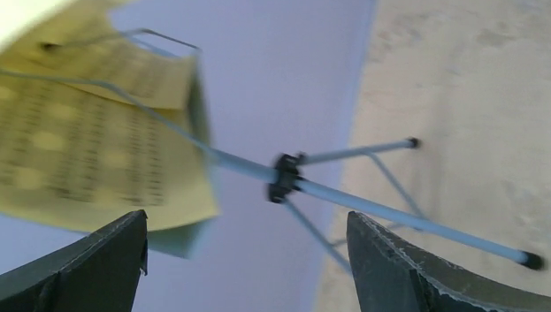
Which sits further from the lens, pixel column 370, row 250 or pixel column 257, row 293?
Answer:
pixel column 257, row 293
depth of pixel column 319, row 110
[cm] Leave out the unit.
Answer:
88.3
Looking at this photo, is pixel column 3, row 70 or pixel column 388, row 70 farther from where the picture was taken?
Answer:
pixel column 388, row 70
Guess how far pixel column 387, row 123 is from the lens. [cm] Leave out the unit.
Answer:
77.2
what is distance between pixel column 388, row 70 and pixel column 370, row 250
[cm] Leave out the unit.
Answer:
76.4
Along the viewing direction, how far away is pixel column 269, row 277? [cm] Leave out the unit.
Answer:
79.1
